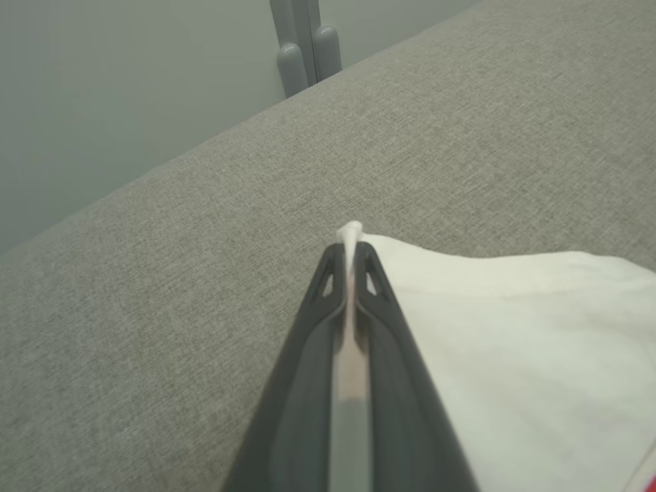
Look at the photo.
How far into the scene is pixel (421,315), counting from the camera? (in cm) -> 12.6 cm
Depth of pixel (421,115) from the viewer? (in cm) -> 20.3 cm
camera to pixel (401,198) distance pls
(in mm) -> 168 mm
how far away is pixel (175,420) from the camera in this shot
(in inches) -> 4.9 in
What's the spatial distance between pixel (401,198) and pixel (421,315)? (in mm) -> 65 mm
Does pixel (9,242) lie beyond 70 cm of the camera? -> No
